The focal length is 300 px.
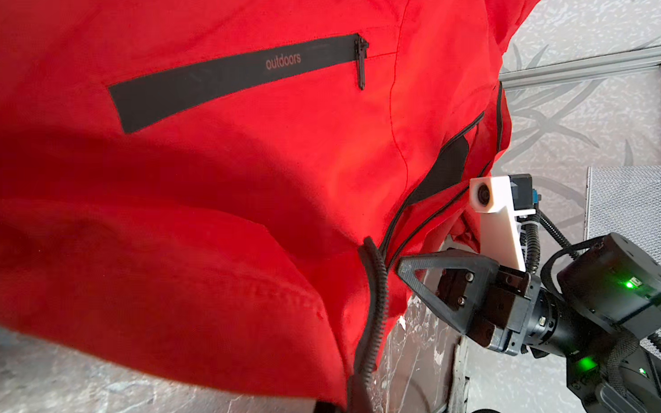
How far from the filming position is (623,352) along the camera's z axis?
9.45 inches

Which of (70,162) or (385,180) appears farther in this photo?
(385,180)

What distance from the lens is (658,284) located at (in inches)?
8.68

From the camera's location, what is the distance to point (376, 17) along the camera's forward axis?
226 millimetres

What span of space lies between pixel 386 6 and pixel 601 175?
2.109ft

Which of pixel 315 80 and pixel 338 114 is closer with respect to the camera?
pixel 315 80

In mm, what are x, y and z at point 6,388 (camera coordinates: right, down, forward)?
(-107, 57, 103)

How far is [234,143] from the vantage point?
0.15 meters

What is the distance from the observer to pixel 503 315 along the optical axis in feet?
0.77

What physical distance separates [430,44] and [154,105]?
24.5 centimetres

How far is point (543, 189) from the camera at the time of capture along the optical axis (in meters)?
0.71

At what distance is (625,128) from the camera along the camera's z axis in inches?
25.45

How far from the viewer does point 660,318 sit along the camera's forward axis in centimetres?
22.4

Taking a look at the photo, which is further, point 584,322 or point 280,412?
point 584,322

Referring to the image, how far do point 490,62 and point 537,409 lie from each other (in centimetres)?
68.7

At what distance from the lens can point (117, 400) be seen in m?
0.13

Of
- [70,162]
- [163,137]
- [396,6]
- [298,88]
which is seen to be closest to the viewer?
[70,162]

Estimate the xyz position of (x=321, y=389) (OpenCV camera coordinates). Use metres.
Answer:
(-0.002, 0.047, 0.081)

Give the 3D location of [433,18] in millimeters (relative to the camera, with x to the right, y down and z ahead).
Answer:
(91, -153, 265)

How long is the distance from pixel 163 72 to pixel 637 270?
0.34 metres

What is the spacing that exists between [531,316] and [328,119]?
0.774 feet

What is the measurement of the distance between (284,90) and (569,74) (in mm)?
851

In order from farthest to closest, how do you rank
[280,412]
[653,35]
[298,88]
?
[653,35] → [280,412] → [298,88]
